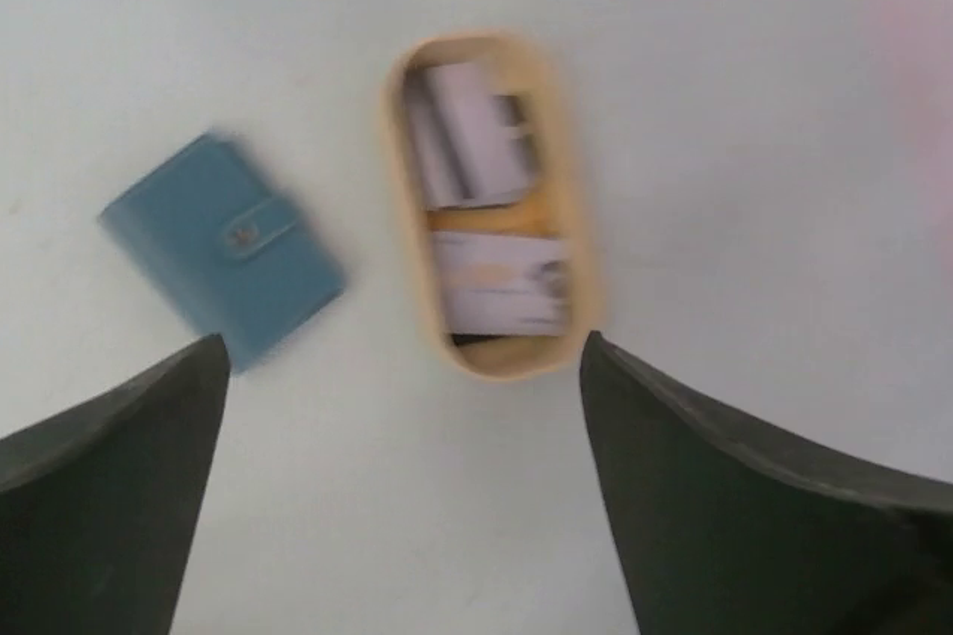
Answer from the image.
With respect to the gripper tips, the lateral displacement of the wallet is 0.10 m to the left.
With respect to the gripper tips, the lateral displacement of the beige tray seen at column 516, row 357 is 0.06 m to the right.
With respect to the gripper tips, the lateral displacement of the whitish VIP card seen at column 502, row 272 is 0.06 m to the right.
The remaining forward travel before the fingers are even with the whitish VIP card seen at column 502, row 272 is 0.16 m.
The approach-axis offset between the TCP and the beige tray is 0.11 m.
